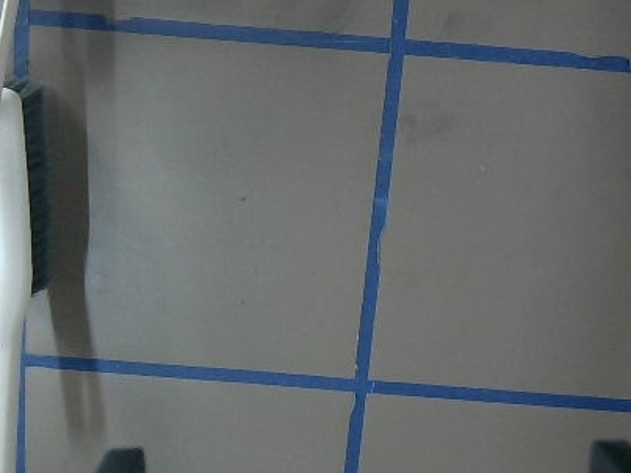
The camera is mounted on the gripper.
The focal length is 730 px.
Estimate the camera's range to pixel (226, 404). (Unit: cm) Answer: 53.3 cm
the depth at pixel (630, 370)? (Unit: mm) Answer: 527 mm
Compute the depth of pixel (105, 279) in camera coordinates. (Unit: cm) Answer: 51.1 cm
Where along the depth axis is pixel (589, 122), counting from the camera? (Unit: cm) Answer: 48.5 cm
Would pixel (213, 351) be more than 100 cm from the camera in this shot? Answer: nope
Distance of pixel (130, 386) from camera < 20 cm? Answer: nope
